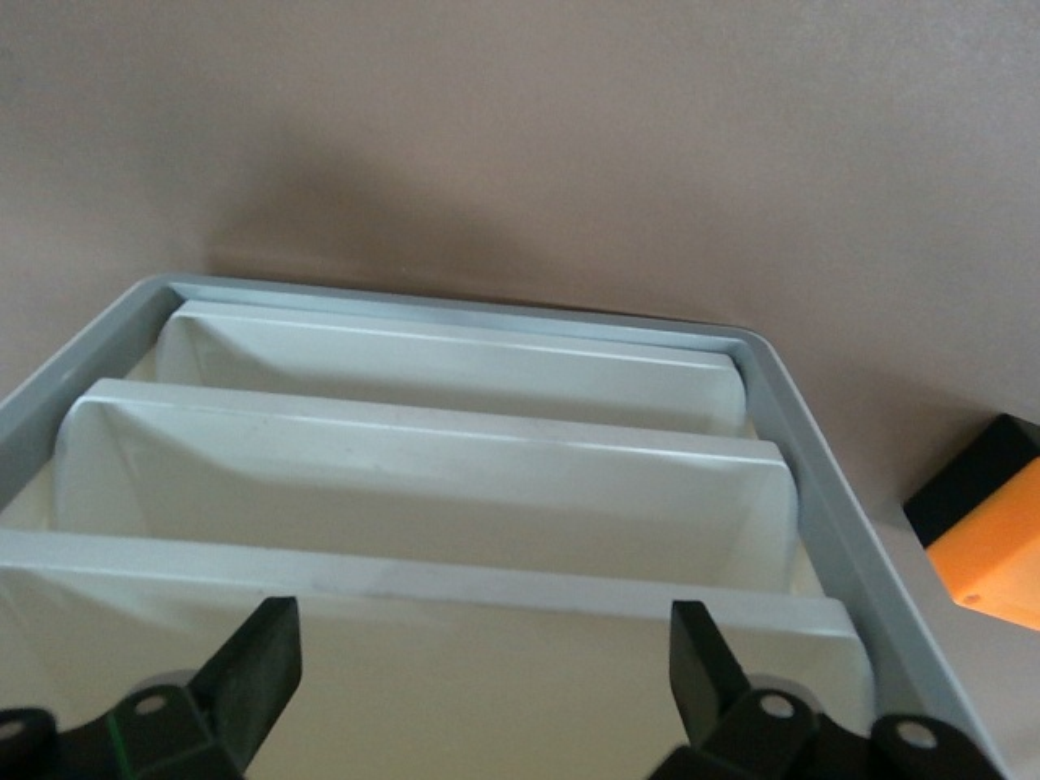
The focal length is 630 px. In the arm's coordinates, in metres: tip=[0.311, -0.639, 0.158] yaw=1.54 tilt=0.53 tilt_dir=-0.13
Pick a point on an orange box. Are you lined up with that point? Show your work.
Orange box: pixel (987, 556)
Spot straight below the gripper: (487, 621)
Gap right in the image ≈ 0.220 m
Gap up in the image ≈ -0.089 m, after correcting for the viewing angle (in raw pixels, the point is above the landing spot)
Image right, in the arm's axes = (cos(yaw), sin(yaw)) = (cos(1.54), sin(1.54)) = (0.031, 1.000)
Image up, in the arm's axes = (-sin(yaw), cos(yaw)) = (-1.000, 0.031)
Move = gap right * image right + gap up * image up = 0.220 * (0.031, 1.000) + (-0.089) * (-1.000, 0.031) = (0.096, 0.217) m
Goal = tip + move = (0.311, -0.639) + (0.096, 0.217) = (0.407, -0.422) m
Length of the move = sqrt(0.096^2 + 0.217^2) = 0.237 m
Lined up (within 0.02 m)? 0.237 >= 0.02, so no
